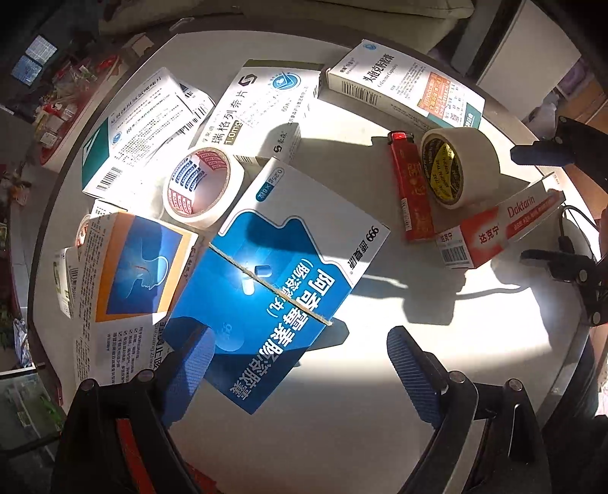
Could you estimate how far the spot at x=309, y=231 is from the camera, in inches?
about 4.4 in
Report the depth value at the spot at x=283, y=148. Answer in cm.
about 14.1 cm
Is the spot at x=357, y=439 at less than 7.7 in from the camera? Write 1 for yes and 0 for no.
1
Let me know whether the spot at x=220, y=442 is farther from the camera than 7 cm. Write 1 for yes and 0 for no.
1
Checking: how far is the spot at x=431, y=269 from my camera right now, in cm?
about 13.5 cm
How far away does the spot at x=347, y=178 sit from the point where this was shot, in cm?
about 14.8 cm
